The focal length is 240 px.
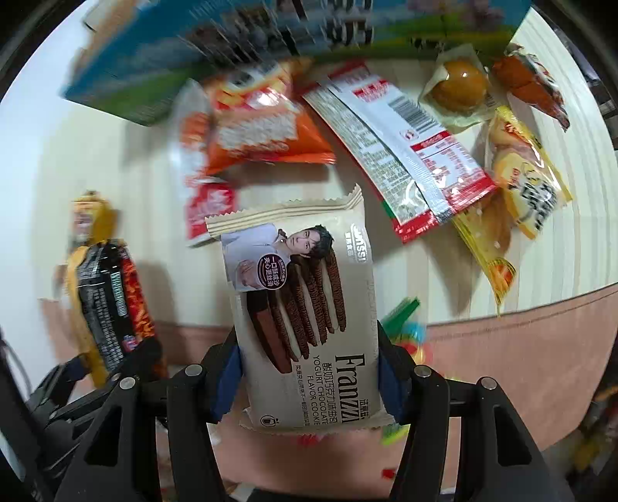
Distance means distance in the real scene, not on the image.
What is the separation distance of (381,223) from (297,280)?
0.278 ft

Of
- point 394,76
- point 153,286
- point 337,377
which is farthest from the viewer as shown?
point 153,286

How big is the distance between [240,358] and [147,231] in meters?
0.155

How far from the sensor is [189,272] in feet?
0.540

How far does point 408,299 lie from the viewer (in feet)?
0.472

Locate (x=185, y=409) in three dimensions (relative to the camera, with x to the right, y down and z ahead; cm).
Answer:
(-3.4, 4.0, 4.8)

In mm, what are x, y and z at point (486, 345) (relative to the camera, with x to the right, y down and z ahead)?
(131, 63, 133)

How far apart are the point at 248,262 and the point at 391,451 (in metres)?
0.204

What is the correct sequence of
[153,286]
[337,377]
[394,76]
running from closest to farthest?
[337,377], [394,76], [153,286]

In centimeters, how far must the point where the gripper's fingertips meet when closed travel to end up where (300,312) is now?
4.9

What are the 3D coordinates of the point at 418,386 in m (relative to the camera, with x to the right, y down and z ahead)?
(0.034, 0.040, 0.062)

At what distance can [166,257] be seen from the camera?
16.8 cm

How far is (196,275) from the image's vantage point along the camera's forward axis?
6.45 inches

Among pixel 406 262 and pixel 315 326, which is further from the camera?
pixel 406 262

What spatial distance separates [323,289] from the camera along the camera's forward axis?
0.273 ft

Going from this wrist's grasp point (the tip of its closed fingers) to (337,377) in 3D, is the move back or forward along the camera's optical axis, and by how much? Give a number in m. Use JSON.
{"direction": "back", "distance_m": 0.047}

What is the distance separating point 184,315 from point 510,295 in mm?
253

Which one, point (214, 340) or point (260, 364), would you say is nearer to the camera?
point (260, 364)

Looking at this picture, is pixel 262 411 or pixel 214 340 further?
pixel 214 340

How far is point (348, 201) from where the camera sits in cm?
8.5

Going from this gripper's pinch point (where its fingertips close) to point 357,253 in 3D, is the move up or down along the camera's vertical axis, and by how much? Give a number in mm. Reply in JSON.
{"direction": "up", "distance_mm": 39}

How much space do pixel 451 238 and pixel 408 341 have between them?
2.85 inches

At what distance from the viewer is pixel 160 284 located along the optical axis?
0.170 m

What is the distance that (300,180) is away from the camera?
15.2cm

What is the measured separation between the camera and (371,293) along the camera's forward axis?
0.275ft

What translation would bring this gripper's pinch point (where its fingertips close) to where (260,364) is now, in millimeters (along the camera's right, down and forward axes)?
(-20, 3, -45)
